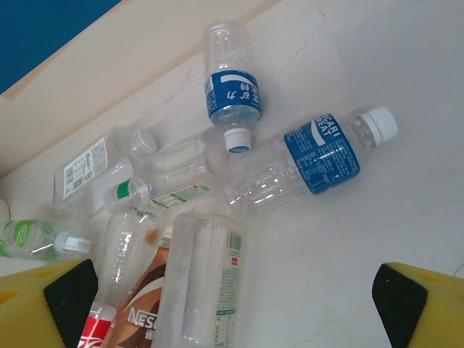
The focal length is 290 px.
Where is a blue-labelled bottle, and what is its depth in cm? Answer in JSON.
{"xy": [230, 87], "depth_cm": 32.1}
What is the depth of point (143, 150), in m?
0.388
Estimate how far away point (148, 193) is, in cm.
33.4
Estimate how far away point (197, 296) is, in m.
0.236
